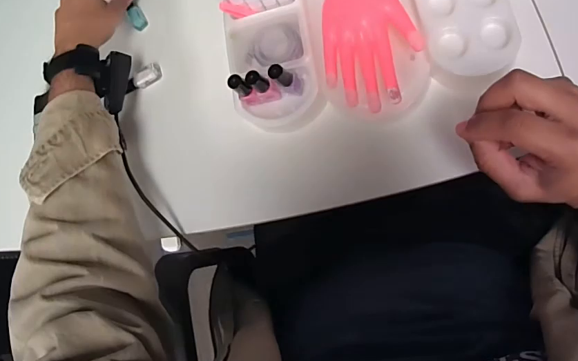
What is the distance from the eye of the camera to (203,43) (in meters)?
0.479

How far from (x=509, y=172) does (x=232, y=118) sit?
11.53 inches

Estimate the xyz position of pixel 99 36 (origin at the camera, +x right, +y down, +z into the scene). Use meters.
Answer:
(-0.217, -0.153, 0.426)

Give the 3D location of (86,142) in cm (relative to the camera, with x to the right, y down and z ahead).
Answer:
(-19.1, -2.9, 36.8)

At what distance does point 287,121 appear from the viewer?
0.431 metres

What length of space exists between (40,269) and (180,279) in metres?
0.186

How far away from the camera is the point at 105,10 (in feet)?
1.449

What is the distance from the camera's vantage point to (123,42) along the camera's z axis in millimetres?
506

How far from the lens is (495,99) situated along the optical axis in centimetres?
25.5

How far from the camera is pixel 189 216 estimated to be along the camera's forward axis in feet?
1.537

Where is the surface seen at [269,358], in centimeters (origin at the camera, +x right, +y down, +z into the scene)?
(-1.6, 15.1, 33.5)

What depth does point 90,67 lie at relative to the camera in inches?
15.95

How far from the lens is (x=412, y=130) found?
1.299 feet

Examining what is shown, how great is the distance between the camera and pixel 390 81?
350 mm

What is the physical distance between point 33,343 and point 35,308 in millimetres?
33
